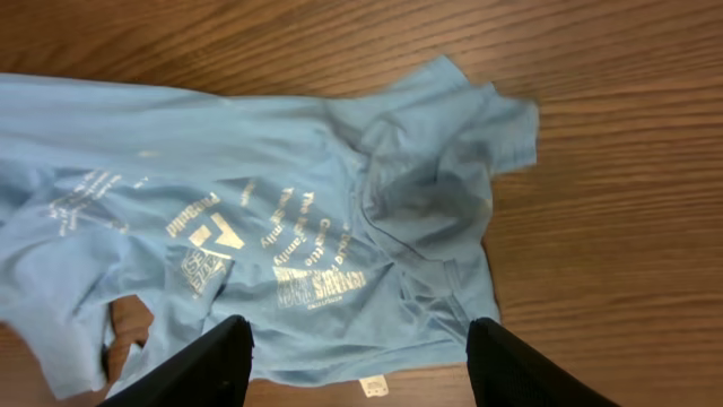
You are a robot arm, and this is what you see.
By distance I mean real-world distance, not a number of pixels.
What's the as-the-crow-flies distance from the spot at column 319, row 78 to the spot at column 175, row 383?
=> Taking depth into account, the spot at column 319, row 78 and the spot at column 175, row 383 are 28.4 centimetres apart.
I want to know how far the spot at column 118, row 121 is from the camera.
=> The distance from the camera to the spot at column 118, row 121 is 32.4 centimetres.
Does the spot at column 54, row 237 appear deeper in the image than the spot at column 275, row 43? (yes/no)
=> yes
Quick one: depth of the spot at column 334, row 278?
=> The distance from the camera to the spot at column 334, row 278 is 34.4 centimetres.
Which is closer to the camera if you compare the spot at column 319, row 78 and the spot at column 175, row 383?
=> Comparing how far the spot at column 319, row 78 and the spot at column 175, row 383 are from the camera, the nearer is the spot at column 175, row 383.
the spot at column 688, row 292 further than 70 centimetres from cam
(yes/no)
=> no
